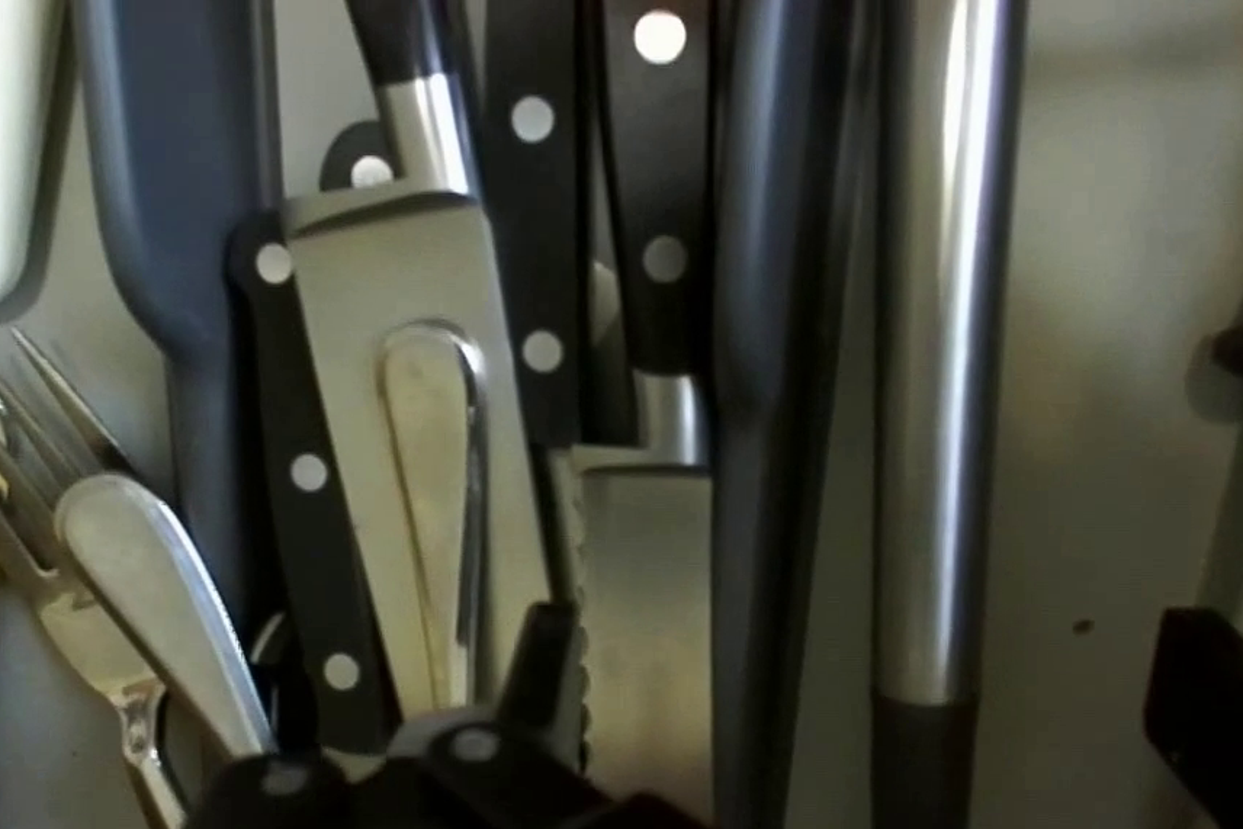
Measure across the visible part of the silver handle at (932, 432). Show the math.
True span ≈ 1.8 cm
Edge pixels: (880, 431), (995, 435)
Apparent span = sqrt((995 - 880)^2 + (435 - 431)^2) = 115 px
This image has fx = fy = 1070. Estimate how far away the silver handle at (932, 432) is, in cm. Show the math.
Depth = focal length * true span / apparent span = 1070 * 1.8 / 115 = 16.7 cm
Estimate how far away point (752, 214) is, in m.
0.163
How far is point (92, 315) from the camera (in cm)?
21.8
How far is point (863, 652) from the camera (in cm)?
21.0
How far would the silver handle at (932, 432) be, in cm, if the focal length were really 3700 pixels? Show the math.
Depth = focal length * true span / apparent span = 3700 * 1.8 / 115 = 57.9 cm
